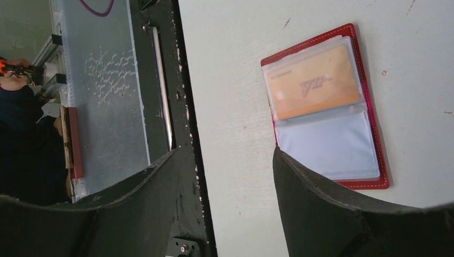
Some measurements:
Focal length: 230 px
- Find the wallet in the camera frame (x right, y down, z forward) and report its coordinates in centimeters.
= (9.9, 0.6, 23.2)
